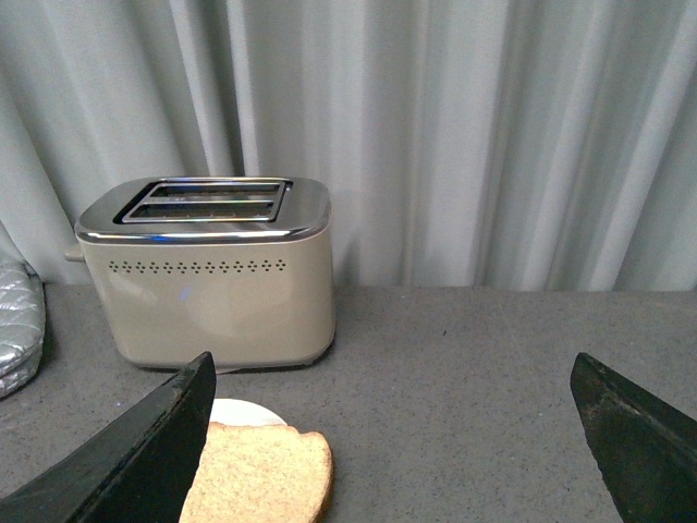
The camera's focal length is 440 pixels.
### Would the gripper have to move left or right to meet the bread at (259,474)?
left

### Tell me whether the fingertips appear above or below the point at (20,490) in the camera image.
above

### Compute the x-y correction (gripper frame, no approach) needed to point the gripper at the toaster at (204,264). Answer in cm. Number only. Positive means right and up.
(-14.5, -13.2)

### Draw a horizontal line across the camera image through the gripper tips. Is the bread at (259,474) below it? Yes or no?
yes

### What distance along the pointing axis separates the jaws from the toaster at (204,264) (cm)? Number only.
27.8

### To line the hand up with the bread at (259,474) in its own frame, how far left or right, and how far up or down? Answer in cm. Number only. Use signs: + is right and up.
(-8.2, -25.7)

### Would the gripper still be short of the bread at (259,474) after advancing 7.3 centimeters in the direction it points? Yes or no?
yes

